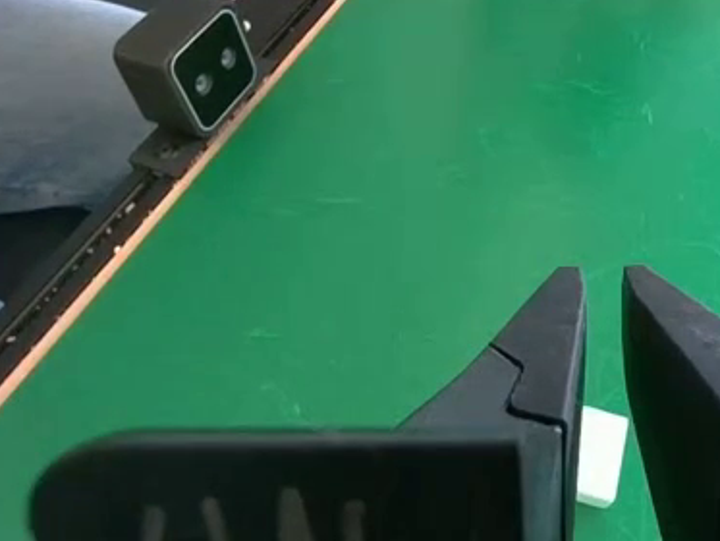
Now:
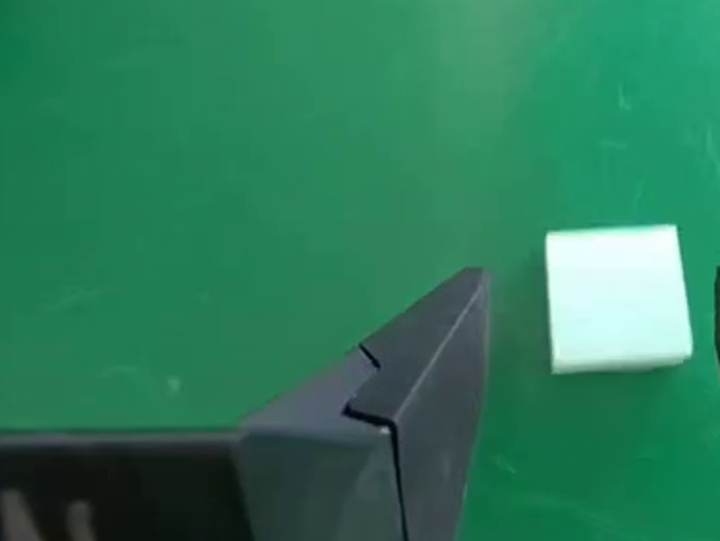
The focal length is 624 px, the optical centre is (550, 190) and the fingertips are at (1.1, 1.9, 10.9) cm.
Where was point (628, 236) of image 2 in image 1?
[608, 417]
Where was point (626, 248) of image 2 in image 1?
[604, 424]
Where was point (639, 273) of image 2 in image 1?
[605, 442]
